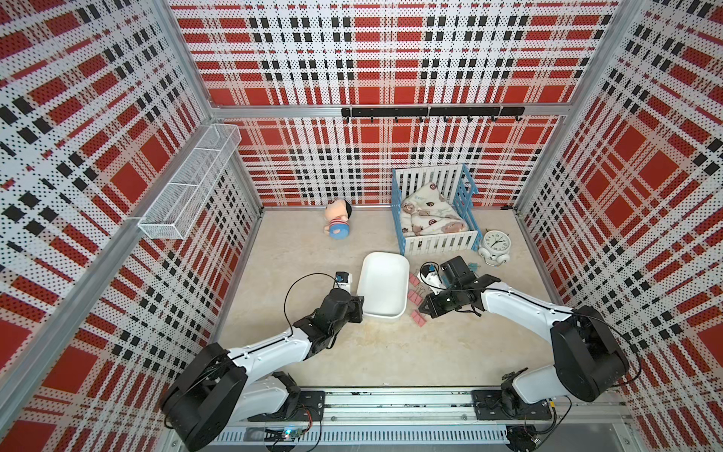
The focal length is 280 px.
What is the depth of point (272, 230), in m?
1.15
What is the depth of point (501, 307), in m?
0.59
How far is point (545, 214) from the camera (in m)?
1.10
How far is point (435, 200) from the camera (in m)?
1.17
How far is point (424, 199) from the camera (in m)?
1.15
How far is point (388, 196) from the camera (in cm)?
127.1
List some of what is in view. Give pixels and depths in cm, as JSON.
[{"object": "patterned baby blanket", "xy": [425, 212], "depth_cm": 119.2}]
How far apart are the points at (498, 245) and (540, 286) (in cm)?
20.2
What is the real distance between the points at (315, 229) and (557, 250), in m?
0.94
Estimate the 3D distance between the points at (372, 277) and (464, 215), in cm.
46.2
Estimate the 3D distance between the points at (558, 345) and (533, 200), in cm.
87.5
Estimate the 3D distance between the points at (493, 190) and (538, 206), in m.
0.19
